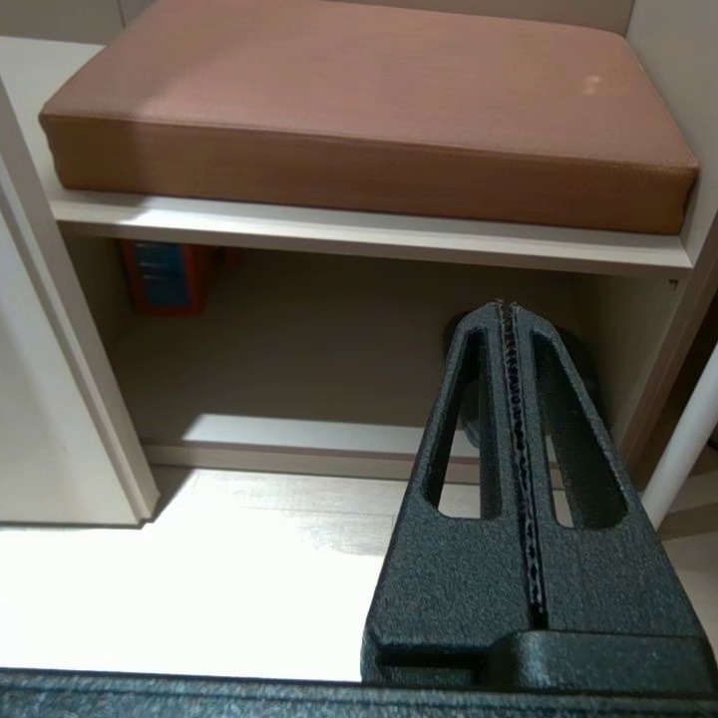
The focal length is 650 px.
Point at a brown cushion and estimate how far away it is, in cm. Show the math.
Position in the image: (321, 103)
Edge pixels: (65, 84), (678, 130)
Span in pixels = sqrt((678 - 65)**2 + (130 - 84)**2) = 615 px
Real span ~ 65.7 cm
Distance = focal length * real span / span in pixels = 650 * 65.7 / 615 = 69.4 cm
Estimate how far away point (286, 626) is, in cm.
80.3
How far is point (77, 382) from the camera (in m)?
0.694
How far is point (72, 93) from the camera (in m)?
0.658
